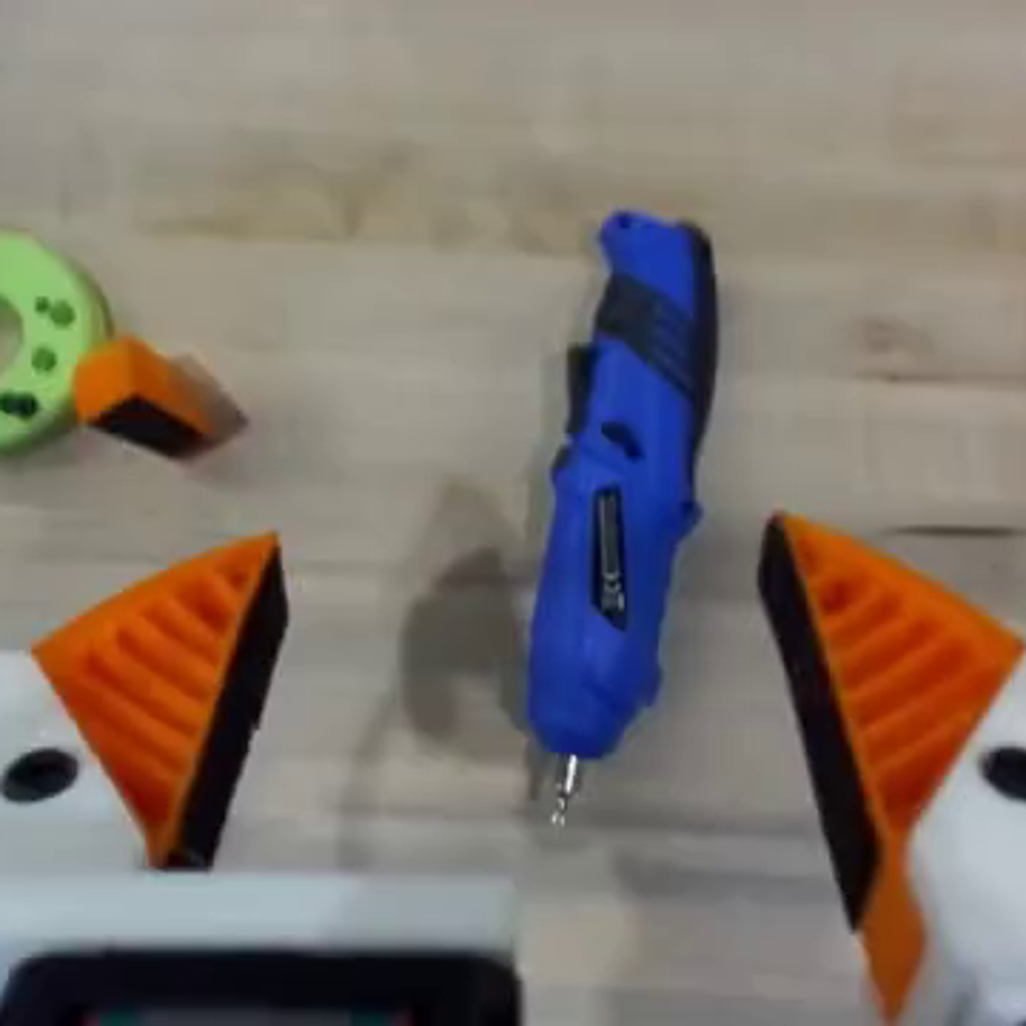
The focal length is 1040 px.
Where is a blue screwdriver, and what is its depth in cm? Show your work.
Position in the image: (642, 369)
Endpoints: (590, 760), (661, 220)
Apparent span = √((661 − 590)² + (760 − 220)²) = 545 px
True span ≈ 20.0 cm
Distance from the camera = focal length × true span / apparent span = 1040 × 20.0 / 545 = 38.2 cm
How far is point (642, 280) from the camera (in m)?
0.387
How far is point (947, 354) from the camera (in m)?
0.421
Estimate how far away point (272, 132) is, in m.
0.434
